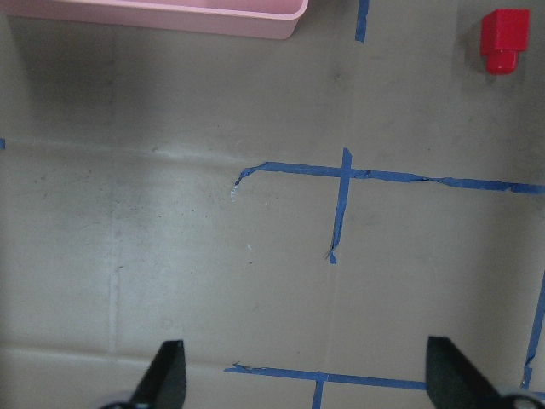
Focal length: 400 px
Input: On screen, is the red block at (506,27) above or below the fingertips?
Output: above
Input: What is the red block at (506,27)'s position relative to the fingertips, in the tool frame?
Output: 208 millimeters to the right, 201 millimeters up and 238 millimeters forward
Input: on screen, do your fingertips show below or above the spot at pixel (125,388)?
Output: above
